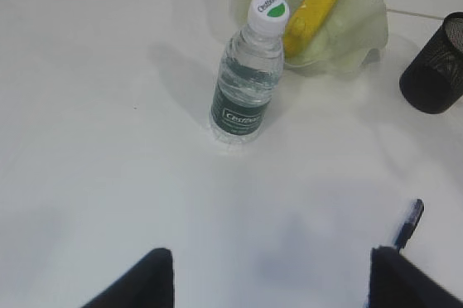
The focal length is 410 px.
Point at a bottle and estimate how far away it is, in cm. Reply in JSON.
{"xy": [251, 67], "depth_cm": 35.7}
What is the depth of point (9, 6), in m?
0.470
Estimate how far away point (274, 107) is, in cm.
49.5
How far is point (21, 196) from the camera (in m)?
0.382
